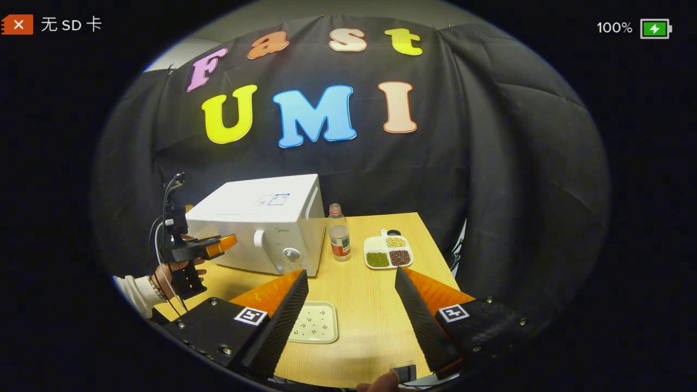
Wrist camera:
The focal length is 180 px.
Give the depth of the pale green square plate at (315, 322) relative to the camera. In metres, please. Maybe 0.321 metres.
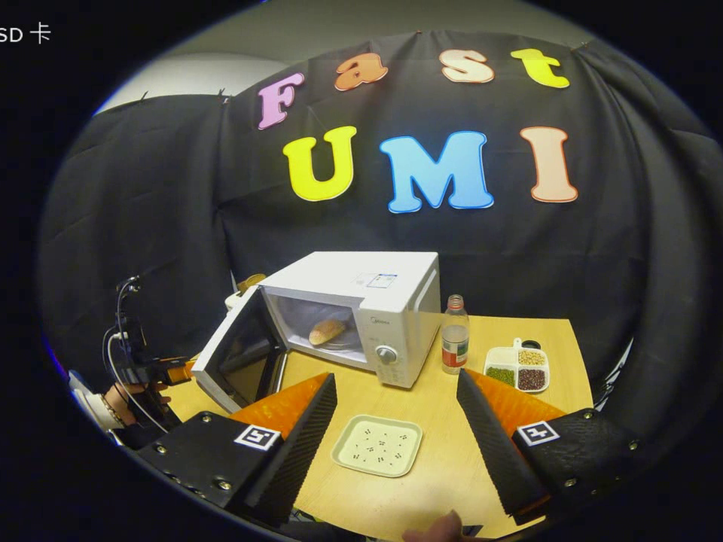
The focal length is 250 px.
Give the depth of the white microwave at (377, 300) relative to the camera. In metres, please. Maybe 0.403 metres.
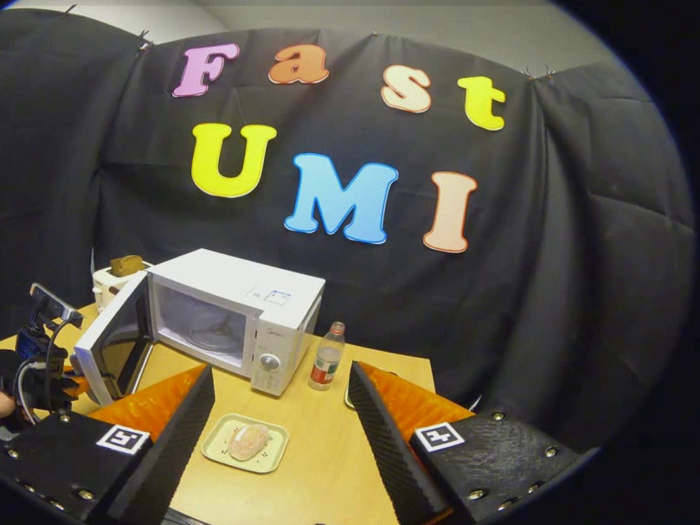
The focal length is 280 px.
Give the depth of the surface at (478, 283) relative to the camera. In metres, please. Maybe 0.926 metres.
